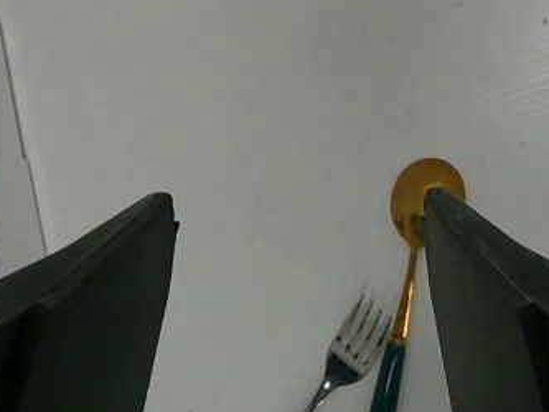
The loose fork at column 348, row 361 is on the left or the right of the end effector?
right
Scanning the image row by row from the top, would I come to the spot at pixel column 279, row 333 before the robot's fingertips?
no
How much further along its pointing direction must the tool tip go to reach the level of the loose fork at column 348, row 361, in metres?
0.051 m
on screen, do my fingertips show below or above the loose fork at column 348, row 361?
above
